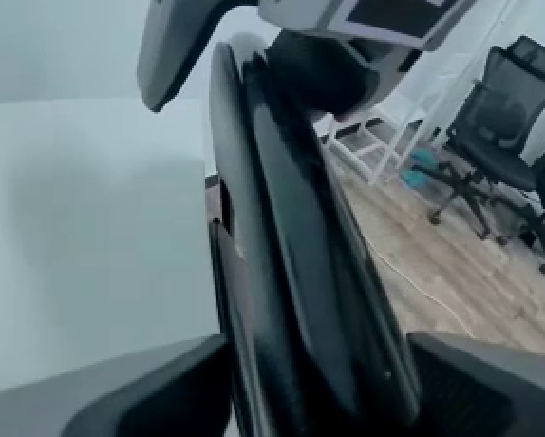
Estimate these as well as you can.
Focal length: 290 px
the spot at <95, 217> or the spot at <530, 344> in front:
The spot at <95, 217>
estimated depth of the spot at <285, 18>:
8.9 centimeters
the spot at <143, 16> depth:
63.9 centimeters
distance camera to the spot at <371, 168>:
167.8 centimeters
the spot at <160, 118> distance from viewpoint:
41.3 centimeters
